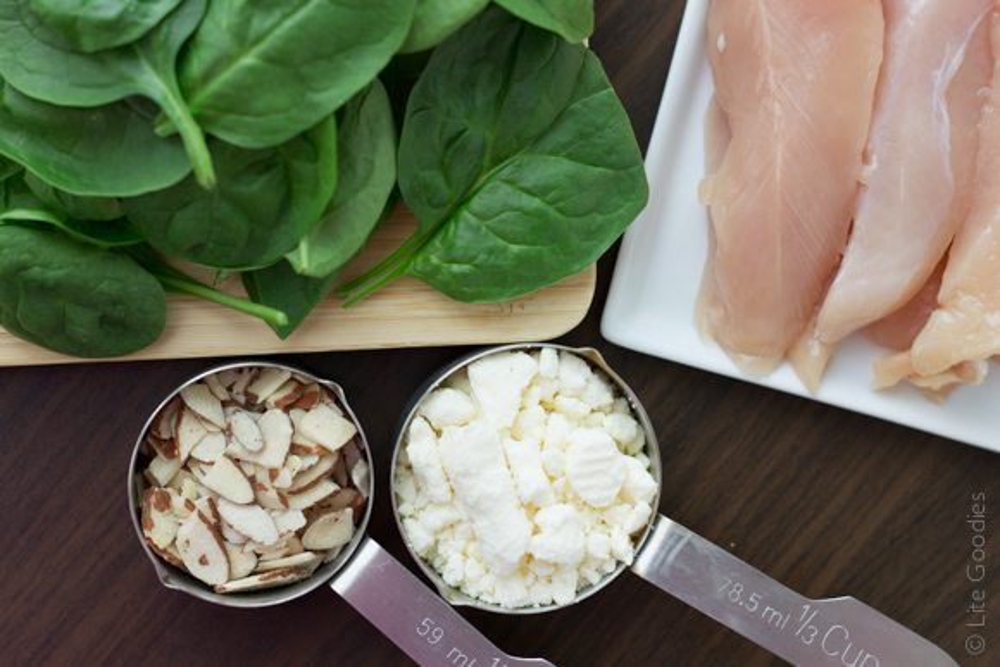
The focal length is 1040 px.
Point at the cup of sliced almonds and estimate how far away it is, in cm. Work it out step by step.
Location: (250, 485)
Edge pixels: (166, 585), (337, 385)
Apparent size = √((337 - 166)² + (585 - 385)²) = 263 px
True size ≈ 6.4 cm
Depth = focal length × true size / apparent size = 1040 × 6.4 / 263 = 25.3 cm
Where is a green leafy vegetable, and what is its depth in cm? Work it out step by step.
Location: (511, 166)
Edge pixels: (462, 300), (559, 38)
Apparent size = √((559 - 462)² + (300 - 38)²) = 279 px
True size ≈ 6.5 cm
Depth = focal length × true size / apparent size = 1040 × 6.5 / 279 = 24.2 cm
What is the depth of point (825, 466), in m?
0.288
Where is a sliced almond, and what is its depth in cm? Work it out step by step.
Location: (264, 579)
Edge pixels: (216, 590), (311, 573)
Apparent size = √((311 - 216)² + (590 - 573)²) = 97 px
True size ≈ 2.3 cm
Depth = focal length × true size / apparent size = 1040 × 2.3 / 97 = 24.7 cm
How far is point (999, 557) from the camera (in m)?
0.292
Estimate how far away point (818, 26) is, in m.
0.253
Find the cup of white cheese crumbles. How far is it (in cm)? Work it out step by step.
Location: (525, 479)
Edge pixels: (442, 590), (607, 369)
Apparent size = √((607 - 442)² + (590 - 369)²) = 276 px
True size ≈ 6.7 cm
Depth = focal length × true size / apparent size = 1040 × 6.7 / 276 = 25.2 cm
